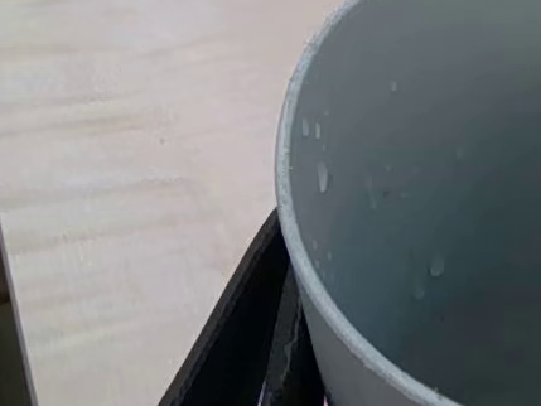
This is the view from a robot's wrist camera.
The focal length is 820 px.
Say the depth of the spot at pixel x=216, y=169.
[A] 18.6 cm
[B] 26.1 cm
B
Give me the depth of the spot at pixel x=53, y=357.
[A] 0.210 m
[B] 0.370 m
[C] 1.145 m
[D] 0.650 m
A
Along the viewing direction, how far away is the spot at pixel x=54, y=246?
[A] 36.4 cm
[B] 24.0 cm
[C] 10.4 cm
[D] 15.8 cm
B
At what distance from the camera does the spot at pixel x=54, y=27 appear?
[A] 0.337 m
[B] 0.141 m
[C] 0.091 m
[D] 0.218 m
A
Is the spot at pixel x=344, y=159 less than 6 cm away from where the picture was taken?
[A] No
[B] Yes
A
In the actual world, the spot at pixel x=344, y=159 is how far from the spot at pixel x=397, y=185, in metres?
0.015 m
